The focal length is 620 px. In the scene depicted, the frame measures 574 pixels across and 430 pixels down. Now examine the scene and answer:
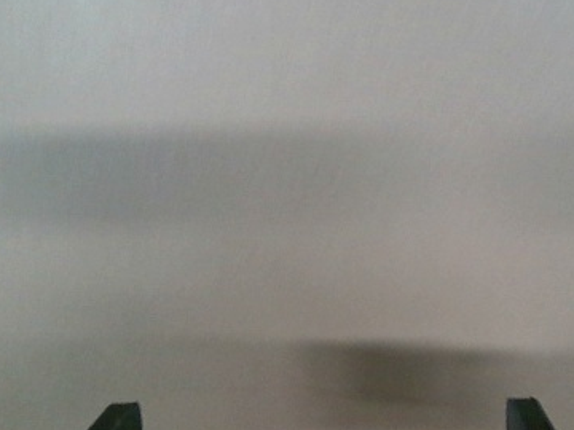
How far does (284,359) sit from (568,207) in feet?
0.353

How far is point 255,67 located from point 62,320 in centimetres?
11.7

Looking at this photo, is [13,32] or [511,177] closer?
[511,177]

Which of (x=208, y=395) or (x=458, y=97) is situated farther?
(x=208, y=395)

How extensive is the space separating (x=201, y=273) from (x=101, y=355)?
0.052 m

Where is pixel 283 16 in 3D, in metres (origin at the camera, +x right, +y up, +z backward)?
(-0.001, 0.061, -0.189)

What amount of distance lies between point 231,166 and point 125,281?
58mm

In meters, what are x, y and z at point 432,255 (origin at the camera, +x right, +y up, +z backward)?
(0.047, -0.013, -0.196)

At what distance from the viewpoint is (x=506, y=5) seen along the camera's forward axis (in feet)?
0.562

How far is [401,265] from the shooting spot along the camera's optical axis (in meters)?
0.199

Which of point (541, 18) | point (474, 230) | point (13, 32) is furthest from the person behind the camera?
point (13, 32)

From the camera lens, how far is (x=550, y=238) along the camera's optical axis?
18.5cm

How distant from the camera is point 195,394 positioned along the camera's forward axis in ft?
0.755

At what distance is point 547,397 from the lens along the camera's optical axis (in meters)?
0.198

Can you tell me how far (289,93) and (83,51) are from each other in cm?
7.0

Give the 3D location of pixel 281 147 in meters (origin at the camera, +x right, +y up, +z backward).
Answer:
(-0.001, 0.022, -0.199)

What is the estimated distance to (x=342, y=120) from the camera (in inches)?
7.56

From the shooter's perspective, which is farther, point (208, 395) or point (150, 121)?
point (208, 395)

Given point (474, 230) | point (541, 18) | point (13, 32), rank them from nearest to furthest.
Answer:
point (541, 18) < point (474, 230) < point (13, 32)

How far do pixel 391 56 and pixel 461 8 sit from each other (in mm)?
25

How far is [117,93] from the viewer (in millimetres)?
209

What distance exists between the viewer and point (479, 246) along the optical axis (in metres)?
0.191

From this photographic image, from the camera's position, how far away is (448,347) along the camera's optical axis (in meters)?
0.202
